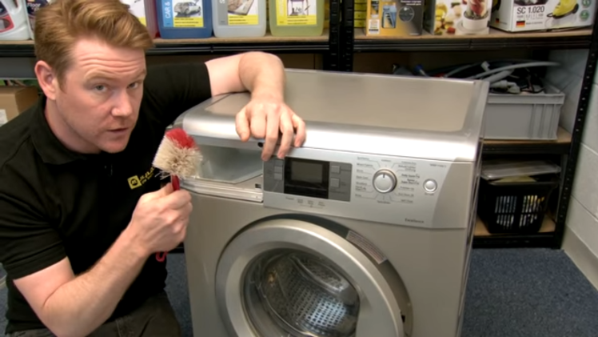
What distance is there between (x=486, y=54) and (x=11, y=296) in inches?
76.1

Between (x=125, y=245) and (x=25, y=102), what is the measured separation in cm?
141

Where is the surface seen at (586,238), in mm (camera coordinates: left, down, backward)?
(-1058, 259, -2107)

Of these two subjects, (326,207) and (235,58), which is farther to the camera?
(235,58)

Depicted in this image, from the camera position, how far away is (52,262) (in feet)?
3.54

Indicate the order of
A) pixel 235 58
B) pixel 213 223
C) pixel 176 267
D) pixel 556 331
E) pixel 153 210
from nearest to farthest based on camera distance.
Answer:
pixel 153 210 → pixel 213 223 → pixel 235 58 → pixel 556 331 → pixel 176 267

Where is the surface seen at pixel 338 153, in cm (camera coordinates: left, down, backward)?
(-7, -3, -107)

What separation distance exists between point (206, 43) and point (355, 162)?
1.06 metres

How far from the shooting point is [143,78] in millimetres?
1109

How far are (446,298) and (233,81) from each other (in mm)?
712

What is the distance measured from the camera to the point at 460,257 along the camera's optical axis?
1074mm

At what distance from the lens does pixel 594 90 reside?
2000 millimetres

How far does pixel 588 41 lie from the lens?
195 centimetres

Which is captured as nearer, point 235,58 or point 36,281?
point 36,281

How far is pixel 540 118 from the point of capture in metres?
2.10

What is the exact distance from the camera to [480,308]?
1.94 m

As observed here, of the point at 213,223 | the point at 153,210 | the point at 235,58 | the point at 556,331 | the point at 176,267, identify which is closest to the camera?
the point at 153,210

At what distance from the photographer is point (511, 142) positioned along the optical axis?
2.12 metres

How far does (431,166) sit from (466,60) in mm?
1511

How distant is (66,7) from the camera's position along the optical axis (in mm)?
1032

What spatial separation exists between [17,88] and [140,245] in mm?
1441

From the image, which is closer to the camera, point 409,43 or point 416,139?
point 416,139

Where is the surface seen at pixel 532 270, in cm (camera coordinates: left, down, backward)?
(-88, 38, -214)
